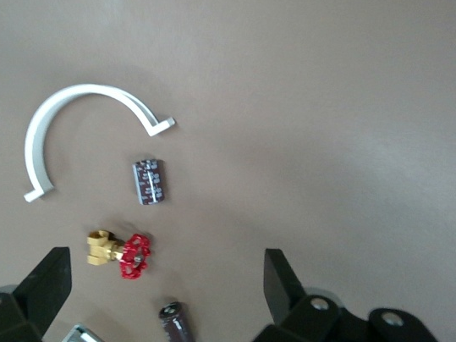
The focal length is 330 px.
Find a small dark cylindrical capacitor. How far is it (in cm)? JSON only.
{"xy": [150, 181], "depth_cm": 36.3}
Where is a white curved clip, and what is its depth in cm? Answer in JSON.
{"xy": [48, 110], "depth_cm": 37.3}
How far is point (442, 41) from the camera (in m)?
0.326
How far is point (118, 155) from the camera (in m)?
0.390
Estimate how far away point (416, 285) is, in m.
0.365
